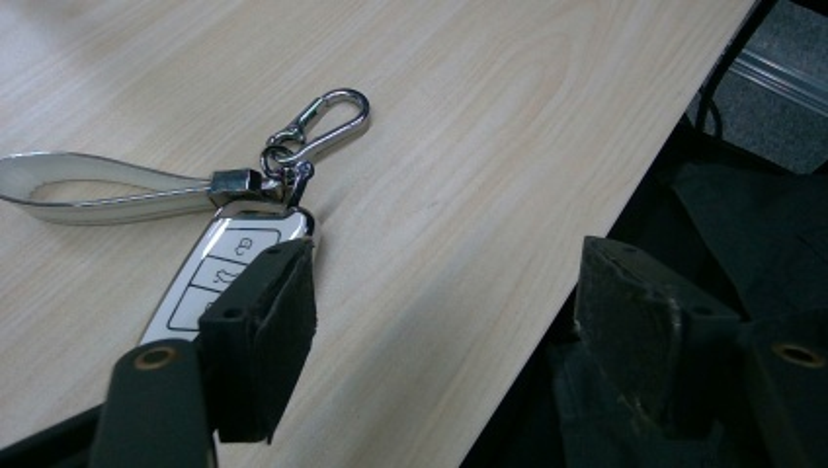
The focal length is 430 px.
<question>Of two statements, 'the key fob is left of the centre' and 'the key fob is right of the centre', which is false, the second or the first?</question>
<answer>The second</answer>
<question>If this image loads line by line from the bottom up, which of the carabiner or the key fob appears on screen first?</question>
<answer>The key fob</answer>
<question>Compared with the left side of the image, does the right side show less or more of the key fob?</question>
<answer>Less</answer>
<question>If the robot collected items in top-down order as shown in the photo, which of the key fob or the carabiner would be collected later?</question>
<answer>The key fob</answer>
